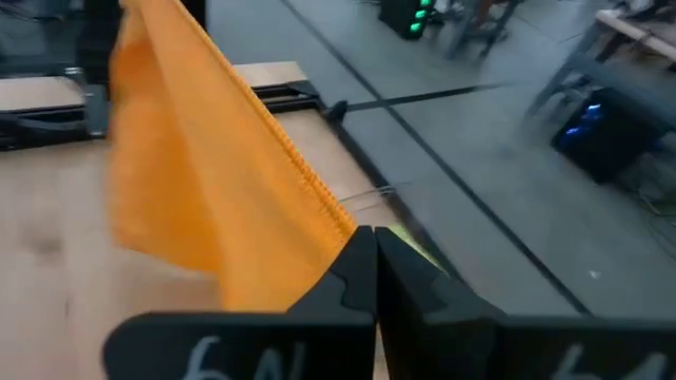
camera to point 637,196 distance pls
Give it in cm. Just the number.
259.7
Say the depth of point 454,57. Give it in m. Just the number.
3.500
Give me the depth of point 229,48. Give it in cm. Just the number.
260.0
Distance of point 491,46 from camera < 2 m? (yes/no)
No.
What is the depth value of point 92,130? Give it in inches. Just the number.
21.4
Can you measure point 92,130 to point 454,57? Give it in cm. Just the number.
358.1
